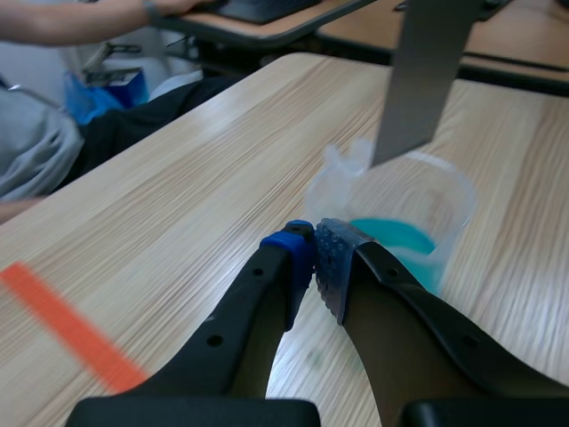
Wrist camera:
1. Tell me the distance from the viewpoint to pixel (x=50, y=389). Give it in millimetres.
220 mm
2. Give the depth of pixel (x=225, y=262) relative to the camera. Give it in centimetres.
28.4 cm
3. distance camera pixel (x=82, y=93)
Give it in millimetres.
1607 mm
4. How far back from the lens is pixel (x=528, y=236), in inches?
11.1 in
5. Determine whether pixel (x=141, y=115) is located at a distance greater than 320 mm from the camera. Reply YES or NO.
YES
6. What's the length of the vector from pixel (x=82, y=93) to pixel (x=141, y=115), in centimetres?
114.3 cm
